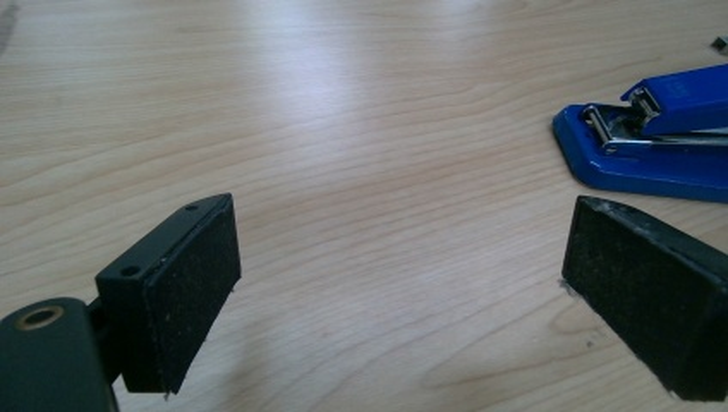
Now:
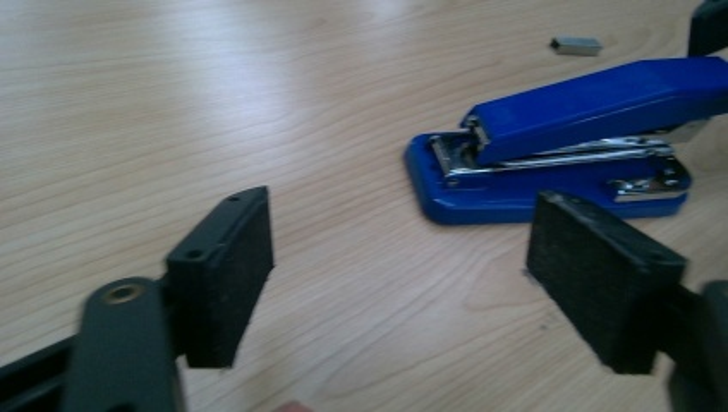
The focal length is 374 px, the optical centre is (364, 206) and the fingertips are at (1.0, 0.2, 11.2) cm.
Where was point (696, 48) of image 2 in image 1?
out of view
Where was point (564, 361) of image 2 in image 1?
out of view
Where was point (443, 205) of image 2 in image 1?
[601, 169]
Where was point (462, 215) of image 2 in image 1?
[620, 181]
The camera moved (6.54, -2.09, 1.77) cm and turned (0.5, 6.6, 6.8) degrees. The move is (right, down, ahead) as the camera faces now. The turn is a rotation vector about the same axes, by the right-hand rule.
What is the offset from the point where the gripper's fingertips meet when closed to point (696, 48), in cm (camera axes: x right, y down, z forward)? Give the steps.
Match in image 1: out of view, so can't triangulate
Estimated depth ≈ 17.1 cm
Right of the camera = (x − centre x) × depth / focal length = (696 − 364) × 17.1 / 374 = 15.2 cm
Down from the camera = (y − centre y) × depth / focal length = (48 − 206) × 17.1 / 374 = -7.2 cm
From the fingertips = (right, down, depth) − fingertips = (15.2, -7.2, 17.1) − (1.0, 0.2, 11.2) = (14.2, -7.4, 5.9) cm
Between the fingers? no
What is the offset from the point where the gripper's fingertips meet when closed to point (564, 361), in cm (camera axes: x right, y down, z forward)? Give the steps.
Match in image 1: out of view, so can't triangulate
Estimated depth ≈ 12.7 cm
Right of the camera = (x − centre x) × depth / focal length = (564 − 364) × 12.7 / 374 = 6.8 cm
Down from the camera = (y − centre y) × depth / focal length = (361 − 206) × 12.7 / 374 = 5.3 cm
From the fingertips = (right, down, depth) − fingertips = (6.8, 5.3, 12.7) − (1.0, 0.2, 11.2) = (5.8, 5.1, 1.5) cm
Between the fingers? no
